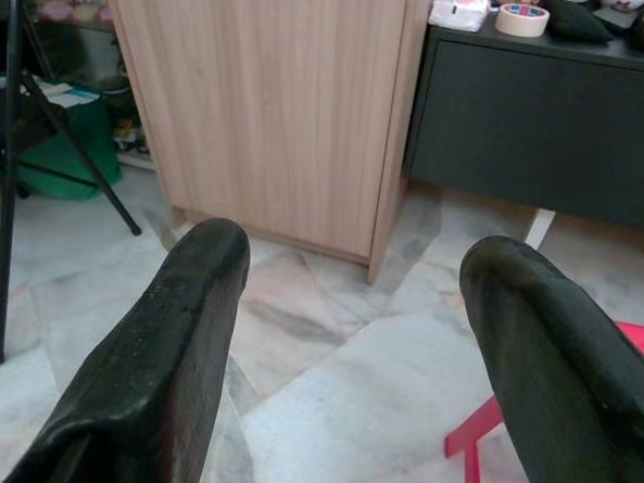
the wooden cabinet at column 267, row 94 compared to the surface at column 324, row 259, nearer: The wooden cabinet at column 267, row 94.
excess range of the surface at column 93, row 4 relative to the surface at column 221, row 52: 36.6 centimeters.
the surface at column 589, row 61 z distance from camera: 75.8 centimeters.
